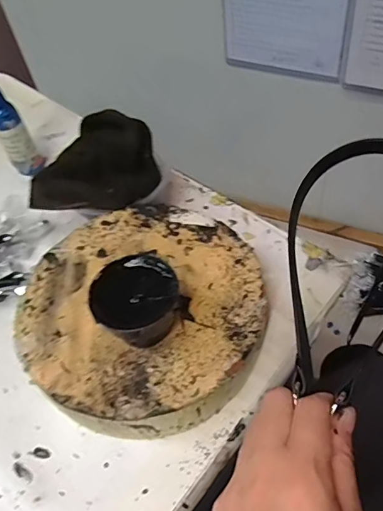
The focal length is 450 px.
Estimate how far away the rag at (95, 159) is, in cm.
45.5
